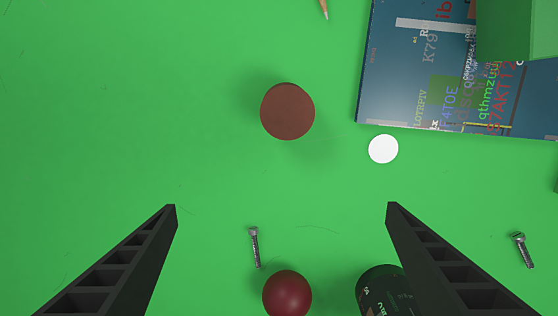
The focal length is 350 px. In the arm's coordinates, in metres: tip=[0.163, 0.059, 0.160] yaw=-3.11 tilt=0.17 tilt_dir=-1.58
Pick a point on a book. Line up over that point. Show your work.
Book: at (447, 76)
Where the gripper would land: (279, 153)
Offset right in the picture ~ 0.126 m
Offset up in the picture ~ 0.060 m
Picture right, in the arm's axes = (cos(yaw), sin(yaw)) = (cos(-3.11), sin(-3.11)) = (-1.000, -0.032)
Picture up, in the arm's axes = (-sin(yaw), cos(yaw)) = (0.032, -1.000)
Move = offset right * picture right + offset up * picture up = 0.126 * (-1.000, -0.032) + 0.060 * (0.032, -1.000) = (-0.124, -0.064) m
Target = tip + move = (0.163, 0.059) + (-0.124, -0.064) = (0.039, -0.005) m
Length of the move = sqrt((-0.124)**2 + (-0.064)**2) = 0.140 m
Lined up already (within 0.02 m)? 0.140 >= 0.02, so no
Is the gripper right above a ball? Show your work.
Ball: at (287, 294)
Where the gripper would land: (279, 153)
Offset right in the picture ~ 0.005 m
Offset up in the picture ~ -0.106 m
Picture right, in the arm's axes = (cos(yaw), sin(yaw)) = (cos(-3.11), sin(-3.11)) = (-1.000, -0.032)
Picture up, in the arm's axes = (-sin(yaw), cos(yaw)) = (0.032, -1.000)
Move = offset right * picture right + offset up * picture up = 0.005 * (-1.000, -0.032) + (-0.106) * (0.032, -1.000) = (-0.008, 0.106) m
Target = tip + move = (0.163, 0.059) + (-0.008, 0.106) = (0.155, 0.165) m
Length of the move = sqrt((-0.008)**2 + 0.106**2) = 0.106 m
Lined up (within 0.02 m)? 0.106 >= 0.02, so no
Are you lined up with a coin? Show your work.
Coin: at (383, 148)
Where the gripper would land: (279, 153)
Offset right in the picture ~ 0.084 m
Offset up in the picture ~ 0.003 m
Picture right, in the arm's axes = (cos(yaw), sin(yaw)) = (cos(-3.11), sin(-3.11)) = (-1.000, -0.032)
Picture up, in the arm's axes = (-sin(yaw), cos(yaw)) = (0.032, -1.000)
Move = offset right * picture right + offset up * picture up = 0.084 * (-1.000, -0.032) + 0.003 * (0.032, -1.000) = (-0.084, -0.006) m
Target = tip + move = (0.163, 0.059) + (-0.084, -0.006) = (0.079, 0.053) m
Length of the move = sqrt((-0.084)**2 + (-0.006)**2) = 0.084 m
Lined up (within 0.02 m)? 0.084 >= 0.02, so no
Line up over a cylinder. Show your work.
Cylinder: at (287, 111)
Where the gripper would land: (279, 153)
Offset right in the picture ~ 0.005 m
Offset up in the picture ~ 0.039 m
Picture right, in the arm's axes = (cos(yaw), sin(yaw)) = (cos(-3.11), sin(-3.11)) = (-1.000, -0.032)
Picture up, in the arm's axes = (-sin(yaw), cos(yaw)) = (0.032, -1.000)
Move = offset right * picture right + offset up * picture up = 0.005 * (-1.000, -0.032) + 0.039 * (0.032, -1.000) = (-0.004, -0.039) m
Target = tip + move = (0.163, 0.059) + (-0.004, -0.039) = (0.159, 0.020) m
Length of the move = sqrt((-0.004)**2 + (-0.039)**2) = 0.039 m
Lined up already (within 0.02 m)? 0.039 >= 0.02, so no
